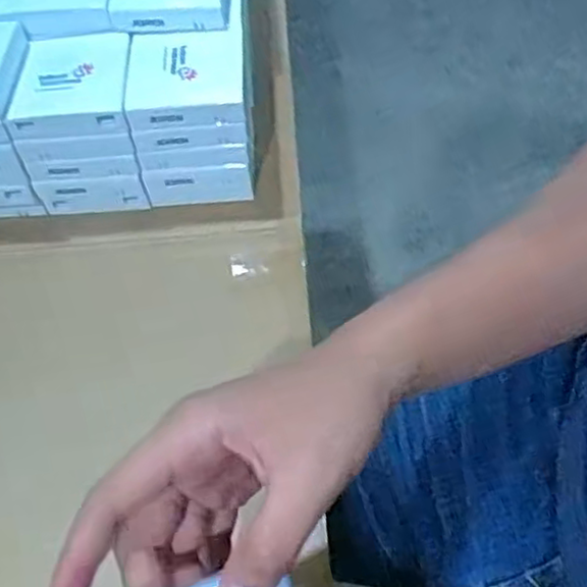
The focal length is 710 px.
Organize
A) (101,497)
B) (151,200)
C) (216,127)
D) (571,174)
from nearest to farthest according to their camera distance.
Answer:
(101,497) → (571,174) → (216,127) → (151,200)

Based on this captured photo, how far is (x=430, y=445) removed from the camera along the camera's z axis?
450mm

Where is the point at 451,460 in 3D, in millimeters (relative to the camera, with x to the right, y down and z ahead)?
(99, 104, 435)

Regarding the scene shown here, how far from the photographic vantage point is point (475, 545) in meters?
0.403

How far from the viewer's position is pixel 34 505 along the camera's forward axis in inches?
22.43

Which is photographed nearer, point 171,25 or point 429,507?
point 429,507

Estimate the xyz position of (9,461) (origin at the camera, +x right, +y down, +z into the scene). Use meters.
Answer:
(-0.225, 0.133, 0.569)

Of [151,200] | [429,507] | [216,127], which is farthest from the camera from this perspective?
[151,200]

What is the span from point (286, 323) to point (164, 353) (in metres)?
0.102

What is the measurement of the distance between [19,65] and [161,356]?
23.9 centimetres

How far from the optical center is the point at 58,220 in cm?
58.9

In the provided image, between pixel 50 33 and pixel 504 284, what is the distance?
1.316ft

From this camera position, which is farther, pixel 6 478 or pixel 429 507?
pixel 6 478

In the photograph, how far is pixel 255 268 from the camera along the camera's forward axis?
0.570 meters

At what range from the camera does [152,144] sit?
53.7 centimetres

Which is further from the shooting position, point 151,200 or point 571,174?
point 151,200

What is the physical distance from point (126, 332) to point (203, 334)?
6.1 cm

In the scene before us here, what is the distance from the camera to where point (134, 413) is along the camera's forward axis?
1.899 ft

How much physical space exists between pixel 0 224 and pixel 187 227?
0.151m

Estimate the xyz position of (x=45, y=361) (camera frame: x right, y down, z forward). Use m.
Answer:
(-0.199, 0.055, 0.578)

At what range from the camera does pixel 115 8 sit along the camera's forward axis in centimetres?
53.8

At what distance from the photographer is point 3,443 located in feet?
1.871

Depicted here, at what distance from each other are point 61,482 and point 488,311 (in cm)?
39.0
